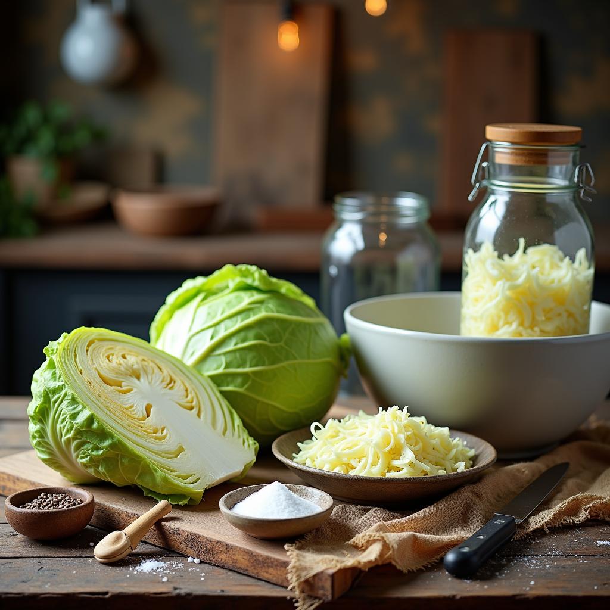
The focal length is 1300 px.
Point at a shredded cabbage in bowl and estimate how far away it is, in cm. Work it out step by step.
Position in the image: (384, 447)
Edge pixels: (298, 442), (473, 450)
Size in the image = √((473 − 298)² + (450 − 442)²) = 175 px
Physical size ≈ 13.4 cm
Depth = focal length × physical size / size in the image = 1300 × 13.4 / 175 = 99.5 cm
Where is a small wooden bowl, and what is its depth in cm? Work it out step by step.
Position in the image: (383, 484)
Edge pixels: (273, 453), (489, 466)
Size in the image = √((489 − 273)² + (466 − 453)²) = 216 px
Physical size ≈ 16.3 cm
Depth = focal length × physical size / size in the image = 1300 × 16.3 / 216 = 98.1 cm
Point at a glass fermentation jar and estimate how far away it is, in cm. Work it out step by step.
Position in the image: (529, 235)
Edge pixels: (522, 335), (536, 125)
Size in the image = √((536 − 522)² + (335 − 125)²) = 210 px
Physical size ≈ 18.1 cm
Depth = focal length × physical size / size in the image = 1300 × 18.1 / 210 = 112.0 cm
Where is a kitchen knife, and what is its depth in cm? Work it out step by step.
Position in the image: (501, 525)
Edge pixels: (449, 573), (567, 463)
Size in the image = √((567 − 449)² + (573 − 463)²) = 161 px
Physical size ≈ 11.5 cm
Depth = focal length × physical size / size in the image = 1300 × 11.5 / 161 = 92.9 cm
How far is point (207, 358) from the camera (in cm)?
110.9
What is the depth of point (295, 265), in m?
1.94
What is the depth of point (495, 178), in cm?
113.9
